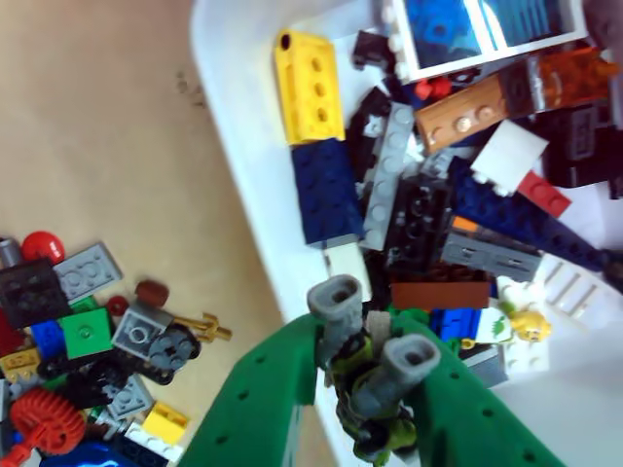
How far is the surface at (155,192) from me, looking through this camera? -> 19.4 centimetres or so.
How much distance separates the camera from the surface at (79,82)? -> Roughly 18.1 centimetres.
Estimate the distance from the camera to the wooden table located at (97,126). -> Close to 18.6 centimetres.
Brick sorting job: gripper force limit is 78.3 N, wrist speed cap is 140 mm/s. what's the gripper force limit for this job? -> The gripper force limit is 78.3 N.
Is distance camera to the surface at (63,274) smaller than 9.3 centimetres? -> nope
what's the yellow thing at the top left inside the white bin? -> It's a yellow toy building brick with holes in its side.
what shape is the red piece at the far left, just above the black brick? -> It's round, like a ball.
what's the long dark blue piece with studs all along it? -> a toy building plate
